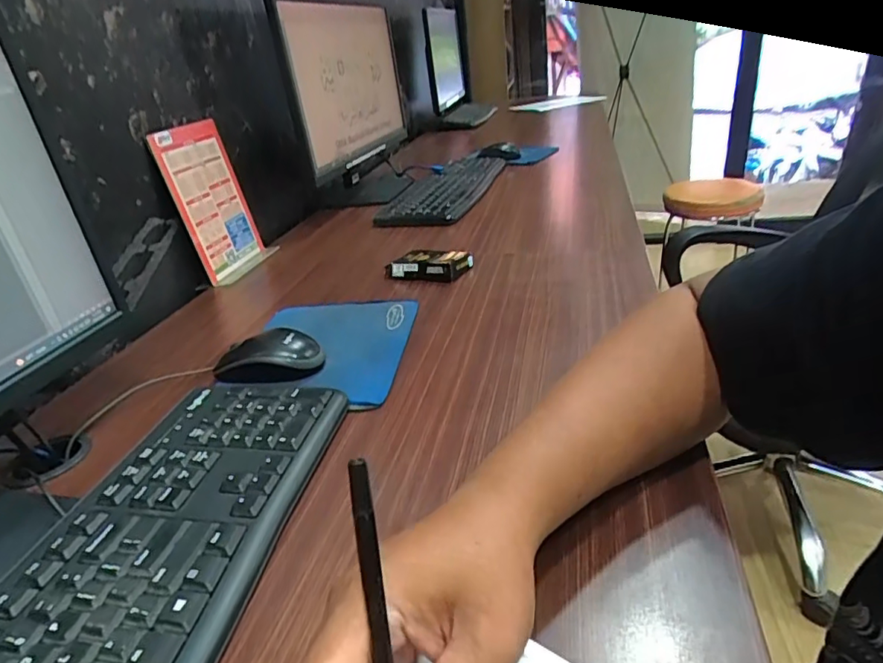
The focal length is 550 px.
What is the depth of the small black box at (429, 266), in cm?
72.9
